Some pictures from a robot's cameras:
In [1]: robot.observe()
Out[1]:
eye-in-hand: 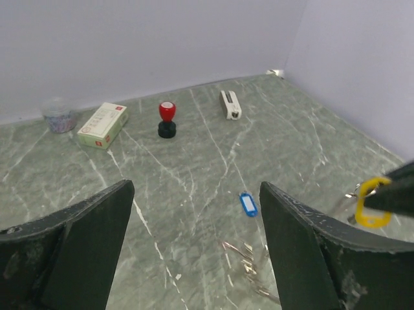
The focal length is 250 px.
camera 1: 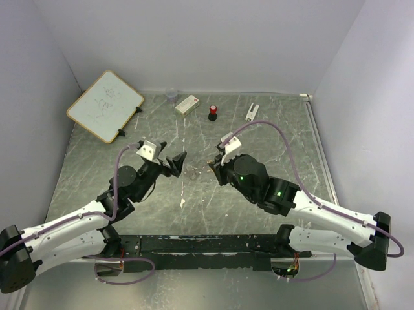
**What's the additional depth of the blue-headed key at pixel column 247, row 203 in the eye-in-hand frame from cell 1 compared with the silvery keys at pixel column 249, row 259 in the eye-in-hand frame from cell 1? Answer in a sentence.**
Along the optical axis, the blue-headed key at pixel column 247, row 203 in the eye-in-hand frame from cell 1 is offset behind the silvery keys at pixel column 249, row 259 in the eye-in-hand frame from cell 1 by 7.0 cm.

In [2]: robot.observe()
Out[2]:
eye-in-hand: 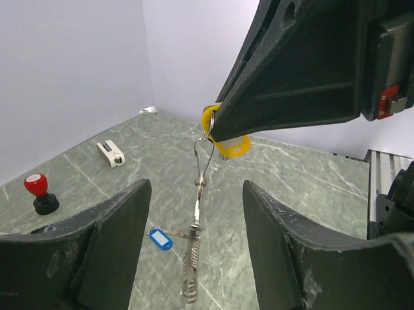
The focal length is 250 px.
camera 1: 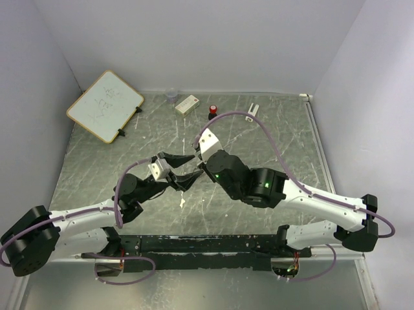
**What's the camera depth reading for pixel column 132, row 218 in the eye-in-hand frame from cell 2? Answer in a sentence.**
Pixel column 132, row 218 in the eye-in-hand frame from cell 2 has a depth from the camera of 11.4 cm.

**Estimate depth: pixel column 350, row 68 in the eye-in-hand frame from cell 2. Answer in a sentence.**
The depth of pixel column 350, row 68 in the eye-in-hand frame from cell 2 is 11.2 cm.

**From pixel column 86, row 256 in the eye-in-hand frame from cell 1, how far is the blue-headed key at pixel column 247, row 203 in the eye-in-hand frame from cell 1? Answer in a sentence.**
Between pixel column 86, row 256 in the eye-in-hand frame from cell 1 and the blue-headed key at pixel column 247, row 203 in the eye-in-hand frame from cell 1, the distance is 39.7 cm.

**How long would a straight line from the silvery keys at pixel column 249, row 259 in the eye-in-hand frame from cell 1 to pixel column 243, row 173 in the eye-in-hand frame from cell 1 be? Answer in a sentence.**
The distance of the silvery keys at pixel column 249, row 259 in the eye-in-hand frame from cell 1 from pixel column 243, row 173 in the eye-in-hand frame from cell 1 is about 17.7 cm.

